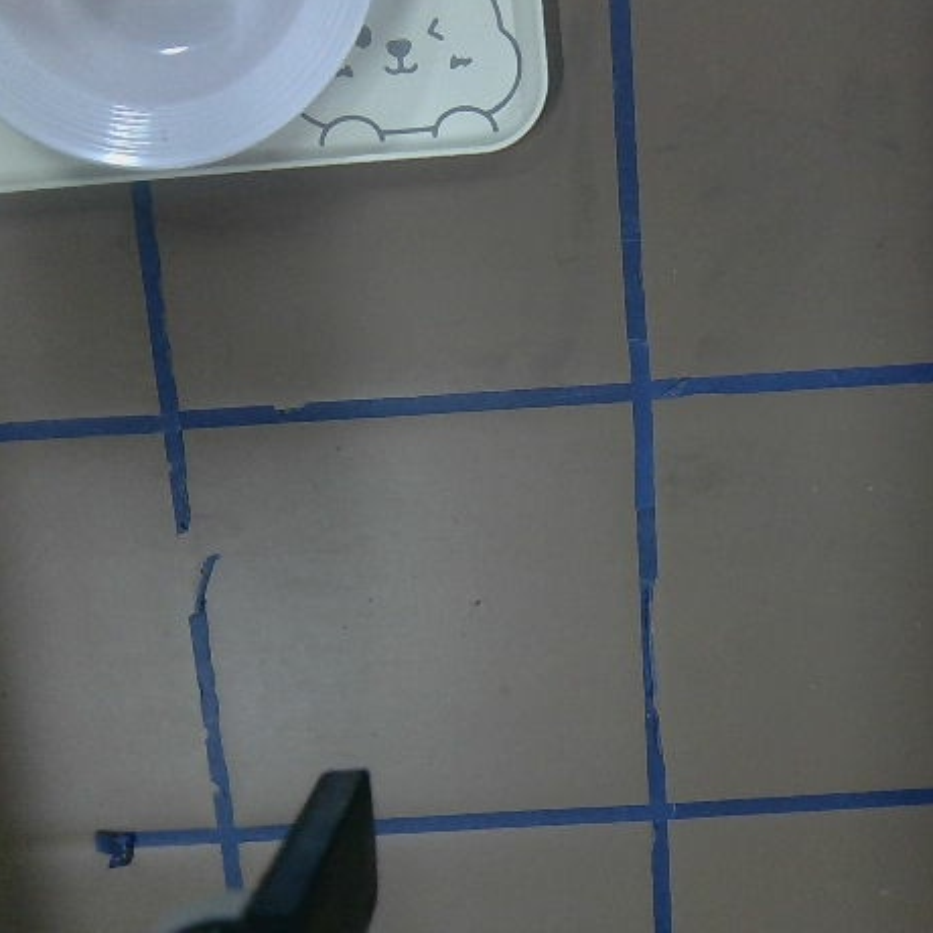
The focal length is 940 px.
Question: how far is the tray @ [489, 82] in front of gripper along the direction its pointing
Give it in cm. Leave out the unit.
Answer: 31.9

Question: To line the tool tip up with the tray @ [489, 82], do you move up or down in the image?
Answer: up

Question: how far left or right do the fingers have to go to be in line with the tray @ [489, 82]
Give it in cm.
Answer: left by 5.9

